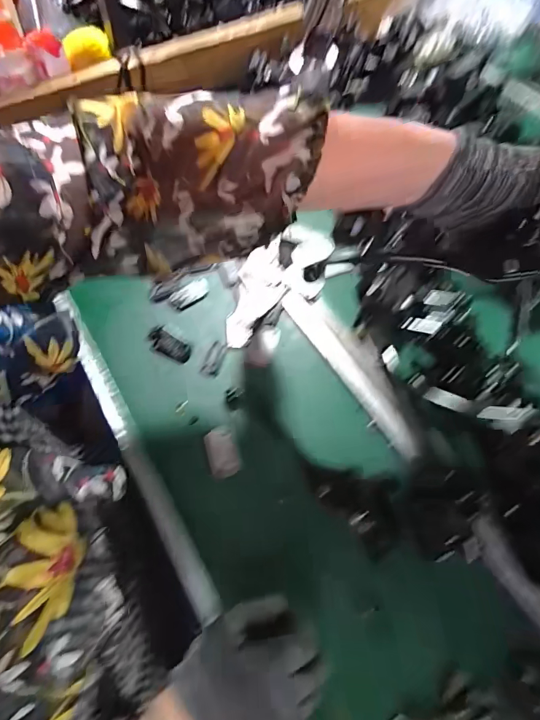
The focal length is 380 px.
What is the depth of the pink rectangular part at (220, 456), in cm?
41.9
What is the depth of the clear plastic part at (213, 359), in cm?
47.2
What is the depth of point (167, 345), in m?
0.47
